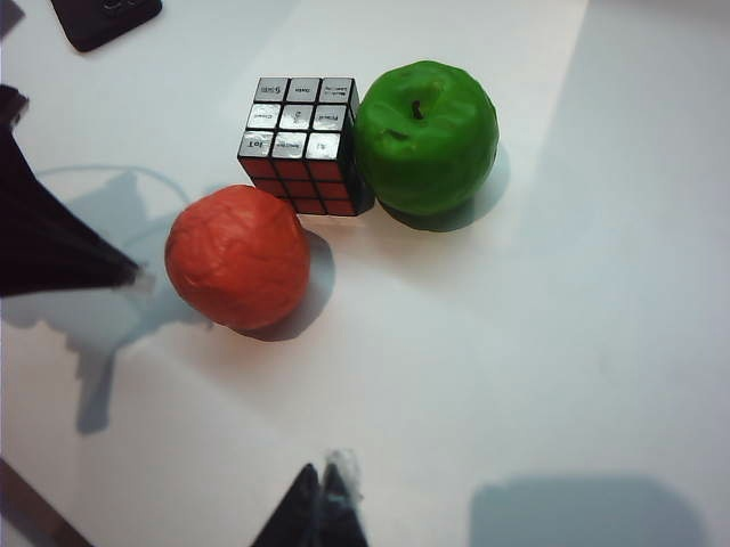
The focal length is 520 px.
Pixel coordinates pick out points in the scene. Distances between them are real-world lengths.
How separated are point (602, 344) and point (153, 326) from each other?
0.831 feet

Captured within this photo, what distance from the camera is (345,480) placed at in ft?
0.854

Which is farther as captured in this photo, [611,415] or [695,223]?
[695,223]

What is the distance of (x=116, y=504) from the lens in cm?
27.2

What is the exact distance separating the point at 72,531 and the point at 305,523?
0.255 metres

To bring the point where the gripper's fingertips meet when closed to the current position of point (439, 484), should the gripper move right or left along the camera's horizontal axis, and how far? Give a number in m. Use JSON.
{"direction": "right", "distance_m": 0.042}

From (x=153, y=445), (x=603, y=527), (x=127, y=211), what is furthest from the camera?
(x=127, y=211)

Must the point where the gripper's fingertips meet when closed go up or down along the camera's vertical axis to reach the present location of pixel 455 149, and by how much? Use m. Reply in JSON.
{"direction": "up", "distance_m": 0.097}

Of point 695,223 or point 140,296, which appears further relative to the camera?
point 140,296

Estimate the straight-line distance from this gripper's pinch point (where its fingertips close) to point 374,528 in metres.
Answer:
0.176

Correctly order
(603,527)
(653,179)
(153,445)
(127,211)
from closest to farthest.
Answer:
(603,527), (153,445), (653,179), (127,211)

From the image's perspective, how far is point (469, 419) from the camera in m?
0.263

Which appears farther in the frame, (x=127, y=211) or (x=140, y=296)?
(x=127, y=211)

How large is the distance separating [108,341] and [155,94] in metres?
0.192

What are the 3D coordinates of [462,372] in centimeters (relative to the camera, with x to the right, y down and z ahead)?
(4.8, 5.3, 27.4)

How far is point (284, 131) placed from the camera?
28.1cm

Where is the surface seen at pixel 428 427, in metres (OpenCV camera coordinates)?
(0.029, 0.080, 0.265)

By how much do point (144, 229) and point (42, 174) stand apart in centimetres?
10.2

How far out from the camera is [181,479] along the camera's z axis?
0.893ft

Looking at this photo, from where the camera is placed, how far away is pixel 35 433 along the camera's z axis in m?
0.294

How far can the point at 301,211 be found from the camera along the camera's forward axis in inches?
12.76

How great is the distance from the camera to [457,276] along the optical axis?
0.296 m

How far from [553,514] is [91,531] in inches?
9.10

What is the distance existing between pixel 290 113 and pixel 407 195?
3.14 inches

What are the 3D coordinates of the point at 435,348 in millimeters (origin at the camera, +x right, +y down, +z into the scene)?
(34, 41, 281)

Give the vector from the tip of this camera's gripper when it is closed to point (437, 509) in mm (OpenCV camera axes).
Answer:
(40, 77, 153)

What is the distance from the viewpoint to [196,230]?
0.247 meters
